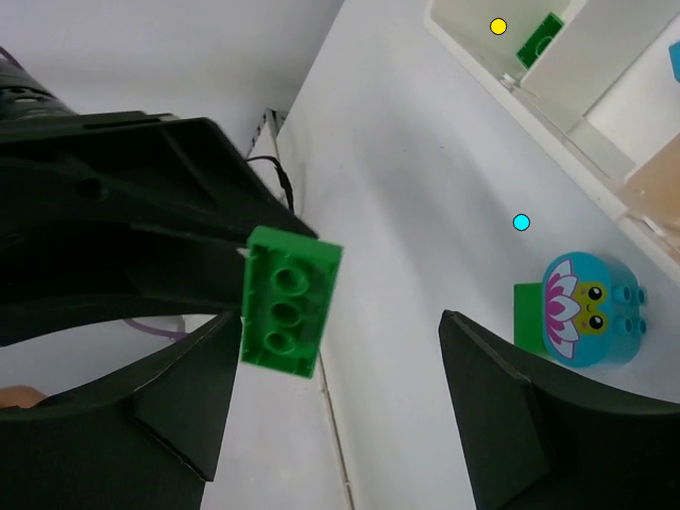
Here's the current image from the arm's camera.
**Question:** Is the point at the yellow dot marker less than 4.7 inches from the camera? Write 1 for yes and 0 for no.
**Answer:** 0

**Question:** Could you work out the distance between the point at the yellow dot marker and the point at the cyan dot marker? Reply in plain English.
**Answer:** Roughly 5.3 inches.

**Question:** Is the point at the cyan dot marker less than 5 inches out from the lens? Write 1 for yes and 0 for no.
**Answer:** 0

